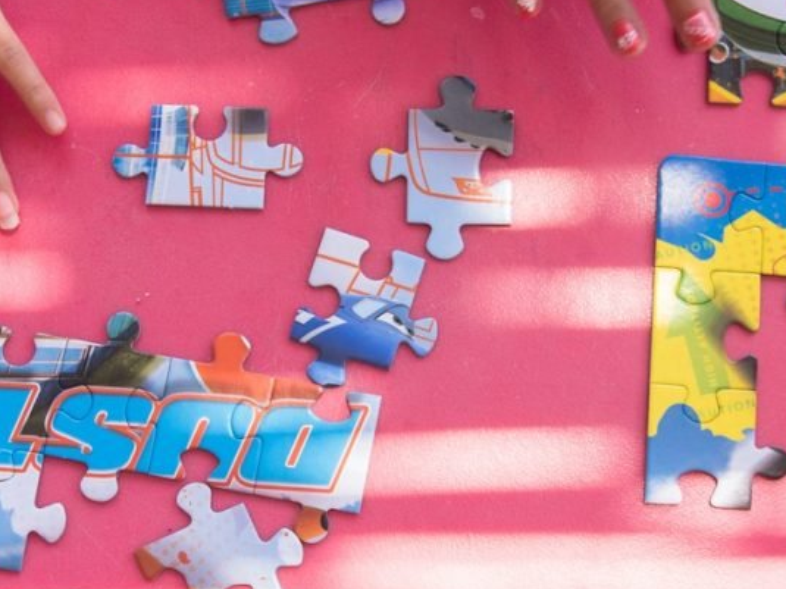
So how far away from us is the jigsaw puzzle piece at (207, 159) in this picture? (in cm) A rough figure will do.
69 cm.
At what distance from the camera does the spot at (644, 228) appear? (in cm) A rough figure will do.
68 cm.
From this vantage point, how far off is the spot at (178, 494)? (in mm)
661 mm.
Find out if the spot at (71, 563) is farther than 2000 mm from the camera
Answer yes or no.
No.
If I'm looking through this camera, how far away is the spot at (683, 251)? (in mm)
678 mm.
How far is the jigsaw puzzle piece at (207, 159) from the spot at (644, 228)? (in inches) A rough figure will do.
6 in.
